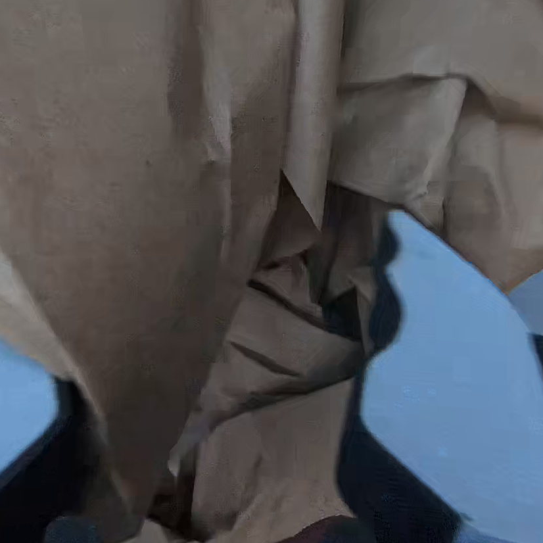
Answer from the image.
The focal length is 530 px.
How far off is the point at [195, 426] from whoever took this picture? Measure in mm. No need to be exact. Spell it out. Two hundred fifty-nine millimetres.
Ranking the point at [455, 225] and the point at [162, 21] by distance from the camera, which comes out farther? The point at [455, 225].
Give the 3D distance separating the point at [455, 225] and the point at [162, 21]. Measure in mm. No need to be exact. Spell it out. One hundred twenty-five millimetres.
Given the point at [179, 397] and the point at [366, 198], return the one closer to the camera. The point at [179, 397].
